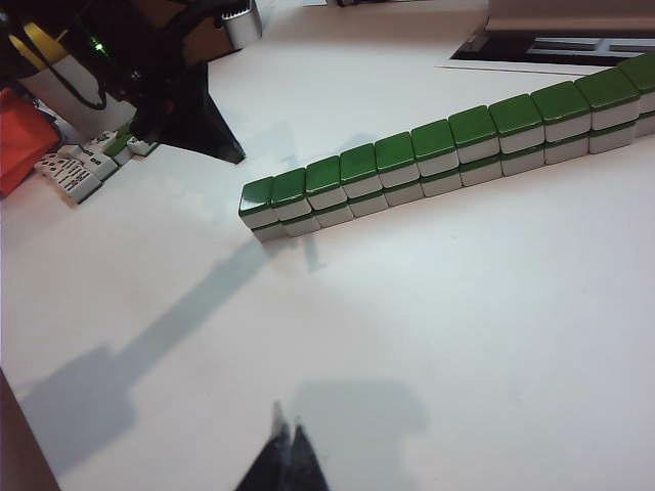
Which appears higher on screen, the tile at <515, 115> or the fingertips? The tile at <515, 115>
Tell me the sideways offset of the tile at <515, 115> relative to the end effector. Right by 14.7cm
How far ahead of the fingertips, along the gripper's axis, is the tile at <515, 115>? 31.0cm
